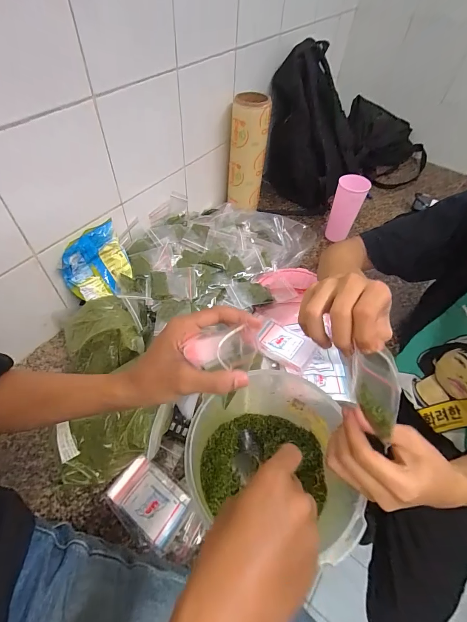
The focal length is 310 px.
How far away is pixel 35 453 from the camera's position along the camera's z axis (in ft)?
1.700

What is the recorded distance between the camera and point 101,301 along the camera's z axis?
23.12 inches

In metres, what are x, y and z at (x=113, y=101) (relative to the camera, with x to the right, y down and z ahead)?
(-0.251, -0.438, 0.600)

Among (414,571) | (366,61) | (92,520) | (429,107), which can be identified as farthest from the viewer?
(429,107)

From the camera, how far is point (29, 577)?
0.328 meters

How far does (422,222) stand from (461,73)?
3.035 ft

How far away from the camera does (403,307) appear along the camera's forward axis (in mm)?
753

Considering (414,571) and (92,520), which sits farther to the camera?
(414,571)

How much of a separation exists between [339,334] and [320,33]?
100.9cm

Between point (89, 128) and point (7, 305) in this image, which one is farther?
point (7, 305)

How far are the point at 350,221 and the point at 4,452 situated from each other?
2.900 ft

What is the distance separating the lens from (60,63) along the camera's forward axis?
38.8 centimetres

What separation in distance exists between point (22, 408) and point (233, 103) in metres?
0.744

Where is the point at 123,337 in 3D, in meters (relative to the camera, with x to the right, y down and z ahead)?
(-0.199, 0.045, 0.546)

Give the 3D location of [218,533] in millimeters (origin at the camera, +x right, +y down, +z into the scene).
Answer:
(-12, 157, 229)

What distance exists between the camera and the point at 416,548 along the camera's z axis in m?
0.728

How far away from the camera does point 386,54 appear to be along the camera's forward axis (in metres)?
0.989

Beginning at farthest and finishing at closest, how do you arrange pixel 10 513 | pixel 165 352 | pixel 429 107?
pixel 429 107
pixel 10 513
pixel 165 352

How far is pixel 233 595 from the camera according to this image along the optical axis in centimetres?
20.2

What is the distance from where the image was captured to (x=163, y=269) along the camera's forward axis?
67.4cm

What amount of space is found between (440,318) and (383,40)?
0.941m

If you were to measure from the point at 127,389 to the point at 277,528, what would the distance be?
0.570 ft

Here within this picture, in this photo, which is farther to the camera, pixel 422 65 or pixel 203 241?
pixel 422 65
